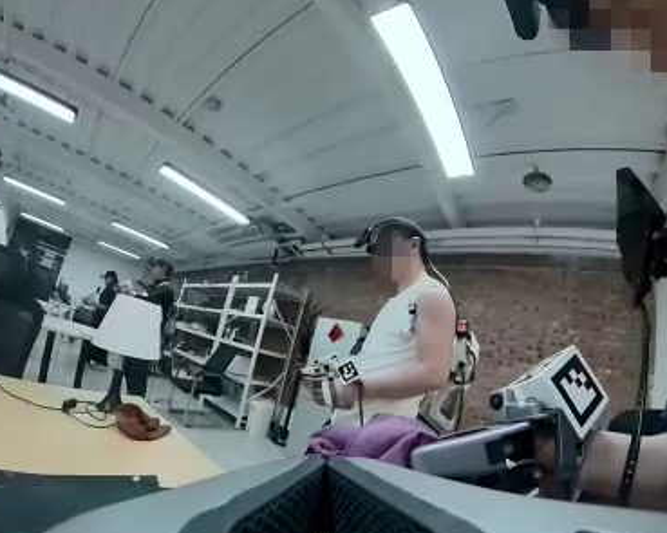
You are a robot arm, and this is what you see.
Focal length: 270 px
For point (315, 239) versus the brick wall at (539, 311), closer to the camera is the brick wall at (539, 311).
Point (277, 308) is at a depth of three hundred sixty-five centimetres.
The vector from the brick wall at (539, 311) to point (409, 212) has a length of one hundred seventy-four centimetres.
